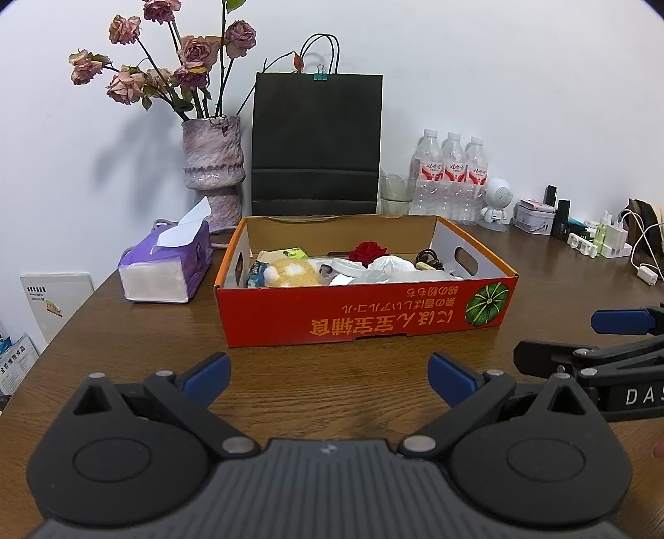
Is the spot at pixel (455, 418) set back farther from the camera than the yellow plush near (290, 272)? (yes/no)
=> no
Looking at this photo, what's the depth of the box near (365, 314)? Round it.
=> 12 inches
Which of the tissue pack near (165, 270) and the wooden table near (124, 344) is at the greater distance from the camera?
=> the tissue pack
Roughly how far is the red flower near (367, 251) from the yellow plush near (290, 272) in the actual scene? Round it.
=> 6 inches
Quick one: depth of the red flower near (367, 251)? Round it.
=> 18 inches
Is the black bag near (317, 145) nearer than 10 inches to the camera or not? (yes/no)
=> no
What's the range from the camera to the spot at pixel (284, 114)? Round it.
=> 21 inches
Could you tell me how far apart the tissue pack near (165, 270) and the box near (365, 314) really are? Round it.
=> 10 inches
